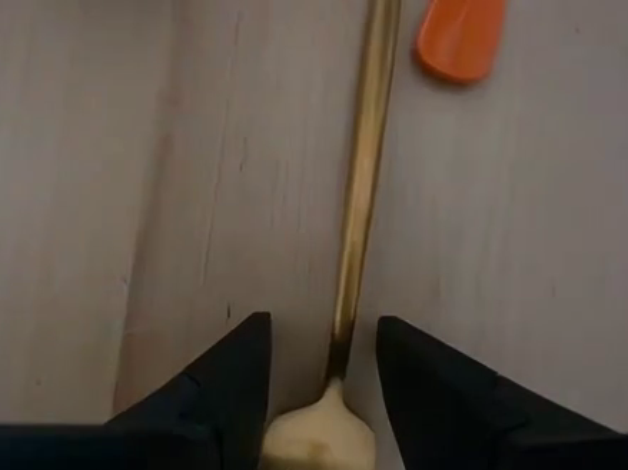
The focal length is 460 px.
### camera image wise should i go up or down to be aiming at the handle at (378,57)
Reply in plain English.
For the fingers to point right at the handle at (378,57), the wrist-cam view says move up.

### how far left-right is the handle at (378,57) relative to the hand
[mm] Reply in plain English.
Measured left/right from the fingertips, the handle at (378,57) sits 11mm to the right.

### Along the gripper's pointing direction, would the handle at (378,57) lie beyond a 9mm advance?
yep

